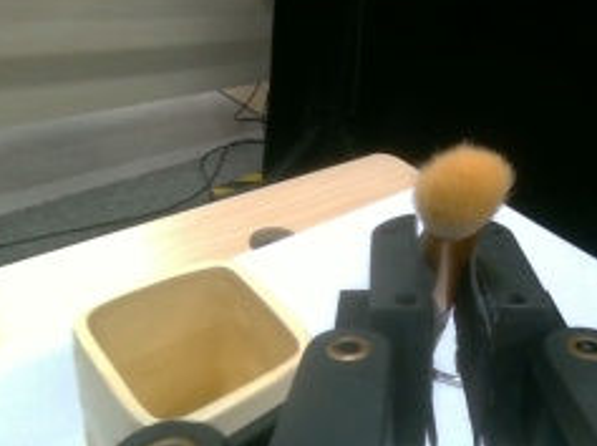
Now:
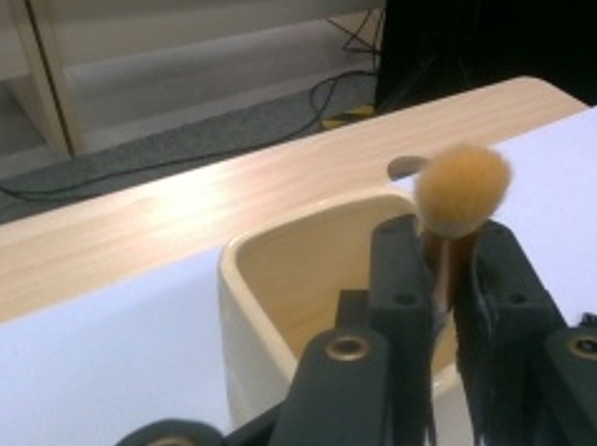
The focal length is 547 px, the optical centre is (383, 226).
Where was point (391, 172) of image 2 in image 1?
[253, 242]
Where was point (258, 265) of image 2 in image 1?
[108, 328]
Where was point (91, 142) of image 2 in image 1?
out of view
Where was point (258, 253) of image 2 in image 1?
[108, 315]
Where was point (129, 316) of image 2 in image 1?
out of view
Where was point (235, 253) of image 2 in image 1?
[88, 316]
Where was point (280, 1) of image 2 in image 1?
[167, 75]
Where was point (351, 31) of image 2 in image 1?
[241, 101]
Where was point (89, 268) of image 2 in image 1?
out of view
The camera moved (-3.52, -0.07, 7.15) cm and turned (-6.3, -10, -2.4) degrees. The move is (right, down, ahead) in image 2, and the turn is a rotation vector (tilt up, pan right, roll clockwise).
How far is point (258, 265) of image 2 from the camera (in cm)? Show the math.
Same point in image 1: (108, 328)
Lens distortion: small
With the camera's turn undone = (108, 328) rotated by (6.3, 10, 2.4) degrees = (219, 253)
Shift in x = 219 - 258 = -39 px
Pixels from centre = 219 - 383 = -164 px
Depth = (focal length × move right - pixels from centre × move ahead) / shift = (547 × (-3.52) - (-164) × 7.15) / (-39) = (-1925.44 - (-1172.6)) / (-39) = -752.84 / (-39) = 19.3 cm
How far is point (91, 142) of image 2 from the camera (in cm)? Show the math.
Same point in image 1: out of view, so can't triangulate
Depth ≈ 144.8 cm
